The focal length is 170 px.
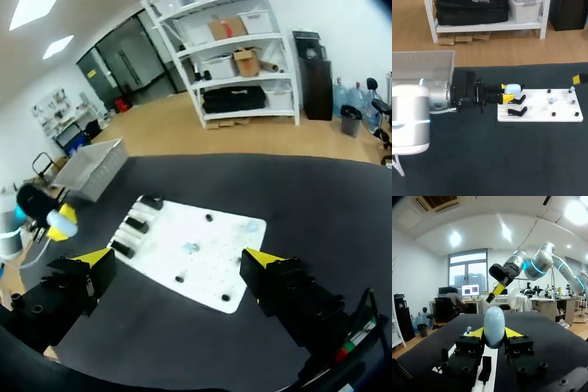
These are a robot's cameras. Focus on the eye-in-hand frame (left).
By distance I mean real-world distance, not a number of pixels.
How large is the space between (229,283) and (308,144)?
158.7 cm

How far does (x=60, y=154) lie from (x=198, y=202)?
4176 mm

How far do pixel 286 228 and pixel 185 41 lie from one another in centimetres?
210.6

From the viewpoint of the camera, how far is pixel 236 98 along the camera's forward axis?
1648mm

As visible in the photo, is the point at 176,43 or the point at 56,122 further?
the point at 56,122

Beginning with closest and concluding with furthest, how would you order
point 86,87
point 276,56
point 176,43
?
point 276,56, point 176,43, point 86,87

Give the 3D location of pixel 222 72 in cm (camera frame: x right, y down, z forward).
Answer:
(28.1, -120.5, 136.4)

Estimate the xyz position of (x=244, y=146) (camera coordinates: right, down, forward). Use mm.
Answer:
(469, -469, 1567)

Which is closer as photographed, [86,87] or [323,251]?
[323,251]

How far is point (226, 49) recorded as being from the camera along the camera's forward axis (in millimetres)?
1380

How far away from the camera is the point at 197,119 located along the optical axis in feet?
7.341

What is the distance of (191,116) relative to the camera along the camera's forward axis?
2332 millimetres

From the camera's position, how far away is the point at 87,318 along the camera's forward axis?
0.793 ft

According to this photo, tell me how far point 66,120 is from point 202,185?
14.391 ft

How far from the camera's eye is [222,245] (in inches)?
10.81

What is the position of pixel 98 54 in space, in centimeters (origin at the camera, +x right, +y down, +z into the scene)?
(-231.2, -346.1, 261.7)

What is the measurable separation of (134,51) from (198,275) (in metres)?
4.233

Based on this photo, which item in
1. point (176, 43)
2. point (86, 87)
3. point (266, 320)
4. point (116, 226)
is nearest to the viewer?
point (266, 320)

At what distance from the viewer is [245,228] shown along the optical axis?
0.280 meters

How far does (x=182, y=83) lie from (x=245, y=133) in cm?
241.9

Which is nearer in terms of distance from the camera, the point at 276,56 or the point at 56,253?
the point at 56,253

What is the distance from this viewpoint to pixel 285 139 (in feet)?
4.730

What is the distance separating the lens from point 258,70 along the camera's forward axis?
48.82 inches
